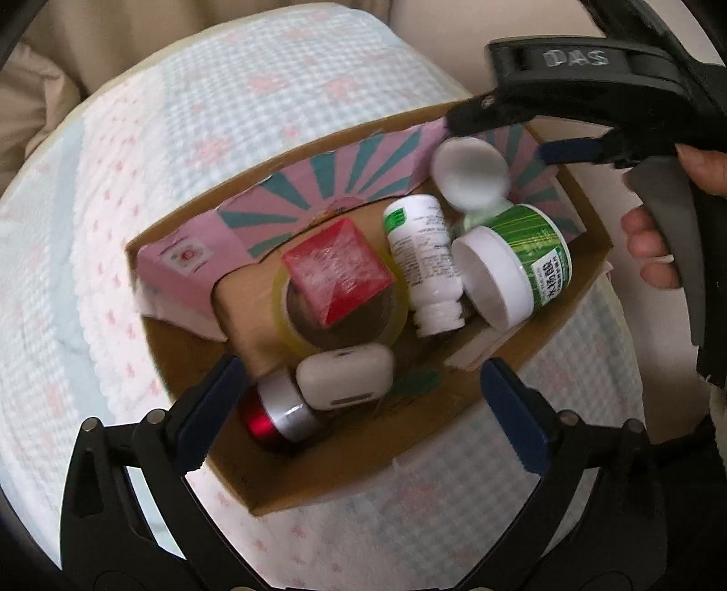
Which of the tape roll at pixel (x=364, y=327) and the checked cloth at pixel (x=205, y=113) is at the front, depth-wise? The tape roll
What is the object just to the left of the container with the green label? a small white bottle
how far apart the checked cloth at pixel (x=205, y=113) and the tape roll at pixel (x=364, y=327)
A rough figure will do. 35 cm
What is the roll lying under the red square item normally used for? sticking or sealing things
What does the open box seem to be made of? cardboard
